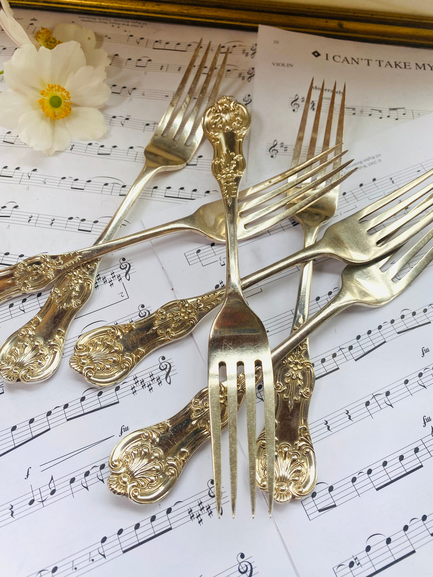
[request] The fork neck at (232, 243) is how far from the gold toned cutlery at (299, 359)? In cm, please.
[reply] 6.7
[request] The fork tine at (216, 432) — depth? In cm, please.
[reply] 25.7
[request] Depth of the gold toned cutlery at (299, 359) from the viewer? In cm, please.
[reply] 29.3
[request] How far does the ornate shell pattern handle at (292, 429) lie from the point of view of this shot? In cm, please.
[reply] 27.9
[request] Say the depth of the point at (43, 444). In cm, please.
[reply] 28.5
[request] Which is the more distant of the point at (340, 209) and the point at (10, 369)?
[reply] point at (340, 209)
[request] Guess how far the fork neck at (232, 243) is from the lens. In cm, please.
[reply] 31.2
